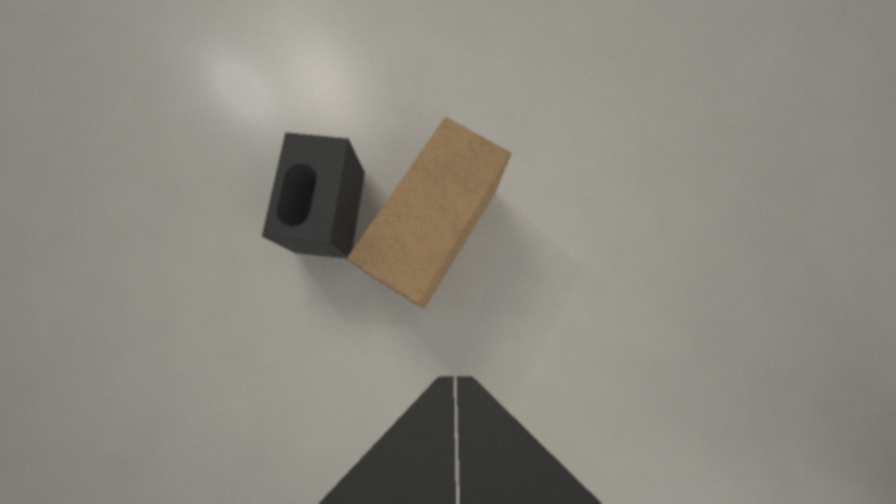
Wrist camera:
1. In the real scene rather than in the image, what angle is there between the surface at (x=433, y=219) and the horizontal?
0°
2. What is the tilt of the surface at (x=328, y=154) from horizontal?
0°
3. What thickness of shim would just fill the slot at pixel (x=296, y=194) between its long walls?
2.4 cm
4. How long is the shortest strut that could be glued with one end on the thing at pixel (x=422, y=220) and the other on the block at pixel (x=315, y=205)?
2.1 cm
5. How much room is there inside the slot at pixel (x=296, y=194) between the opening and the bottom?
4.6 cm
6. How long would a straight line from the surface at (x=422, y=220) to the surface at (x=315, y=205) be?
7.9 cm
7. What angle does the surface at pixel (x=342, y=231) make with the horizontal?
90°
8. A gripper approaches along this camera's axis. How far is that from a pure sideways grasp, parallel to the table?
77°
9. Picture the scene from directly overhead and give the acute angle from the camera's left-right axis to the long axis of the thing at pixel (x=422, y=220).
59°
